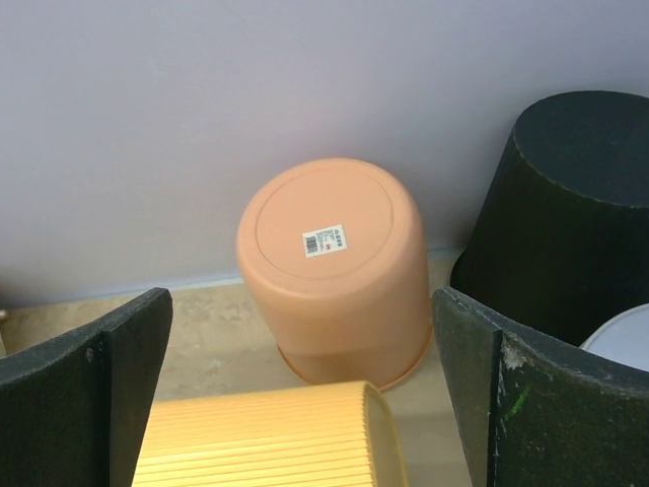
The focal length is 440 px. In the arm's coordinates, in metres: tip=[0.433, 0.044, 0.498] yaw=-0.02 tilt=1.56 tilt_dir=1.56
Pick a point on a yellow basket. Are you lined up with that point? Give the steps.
Yellow basket: pixel (307, 435)
Going straight down, the gripper lands at: (365, 437)
Offset right in the image: about -0.038 m
Offset up in the image: about 0.003 m
Image right, in the arm's axes = (cos(yaw), sin(yaw)) = (cos(-0.02), sin(-0.02)) = (1.000, -0.020)
Image up, in the arm's axes = (-sin(yaw), cos(yaw)) = (0.020, 1.000)
Move = offset right * image right + offset up * image up = -0.038 * (1.000, -0.020) + 0.003 * (0.020, 1.000) = (-0.038, 0.004) m
Goal = tip + move = (0.433, 0.044) + (-0.038, 0.004) = (0.395, 0.048) m
Distance to move = sqrt((-0.038)^2 + 0.004^2) = 0.038 m
Lined up (within 0.02 m)? 0.038 >= 0.02, so no
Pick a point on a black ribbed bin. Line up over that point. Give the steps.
Black ribbed bin: pixel (608, 183)
Going straight down, the gripper lands at: (365, 437)
Offset right in the image: about 0.232 m
Offset up in the image: about 0.203 m
Image right, in the arm's axes = (cos(yaw), sin(yaw)) = (cos(-0.02), sin(-0.02)) = (1.000, -0.020)
Image up, in the arm's axes = (-sin(yaw), cos(yaw)) = (0.020, 1.000)
Move = offset right * image right + offset up * image up = 0.232 * (1.000, -0.020) + 0.203 * (0.020, 1.000) = (0.236, 0.198) m
Goal = tip + move = (0.433, 0.044) + (0.236, 0.198) = (0.669, 0.242) m
Distance to move = sqrt(0.236^2 + 0.198^2) = 0.308 m
Lined up already (within 0.02 m)? 0.308 >= 0.02, so no
